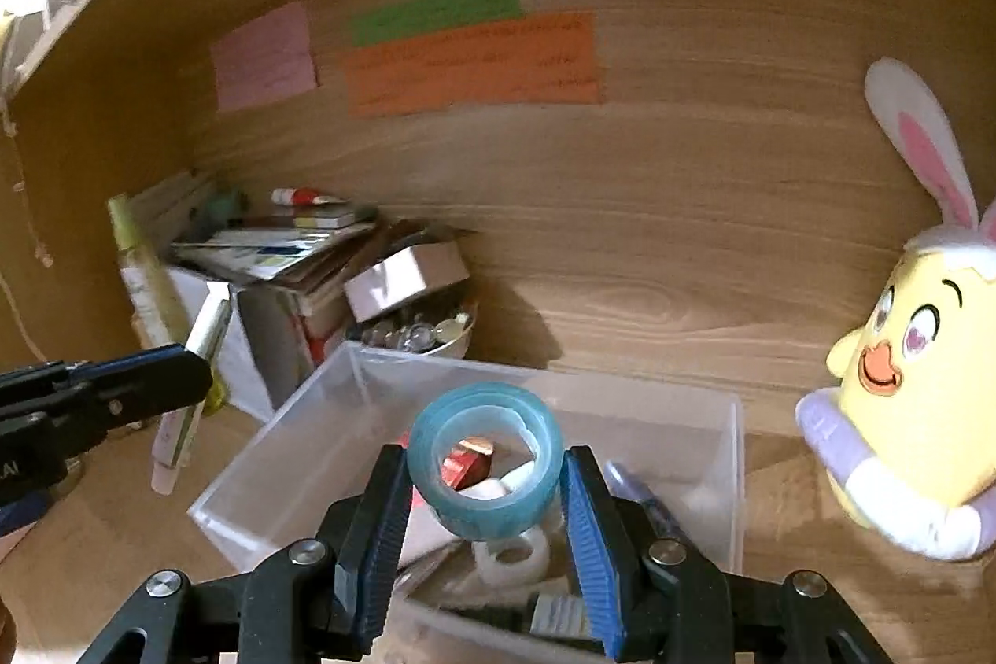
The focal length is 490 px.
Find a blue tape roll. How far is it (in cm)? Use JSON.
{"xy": [475, 410], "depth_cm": 12.7}
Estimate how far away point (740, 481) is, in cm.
19.4
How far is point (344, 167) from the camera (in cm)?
40.2
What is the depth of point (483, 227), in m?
0.380
